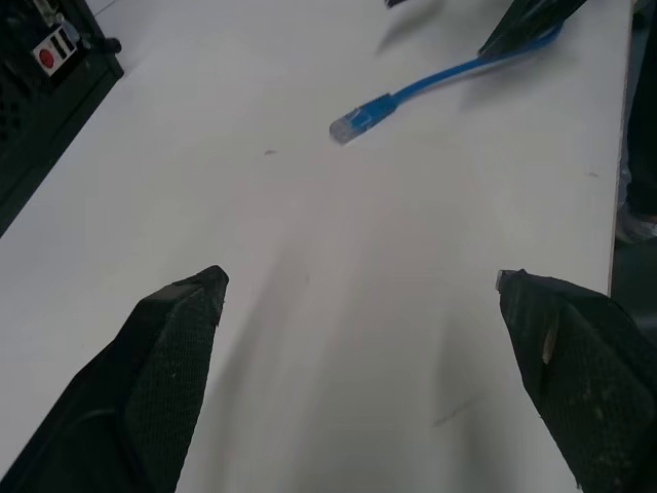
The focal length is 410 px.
In this picture, how far from the camera is the surface at (59, 33) in centimeters? Answer: 23.0 cm.
How far is the surface at (332, 251) from where the picture was taken in centimeters? Answer: 18.2 cm.
What is the Euclidean distance between the surface at (396, 231) and the surface at (59, 33) in centimeters? Answer: 22.4 cm.
Find the depth of the surface at (540, 80). I need it in centimeters. Answer: 23.0 cm.
What distance is the surface at (473, 467) from the camera at in centimeters? Answer: 12.9 cm.
Check whether the distance from the camera to the surface at (396, 231) exceeds 30 cm. Answer: Nope.
Distance of the surface at (253, 359) from camera < 8.3 cm? Answer: Nope.
Find the depth of the surface at (629, 342). I need it in centimeters. Answer: 6.4 cm.
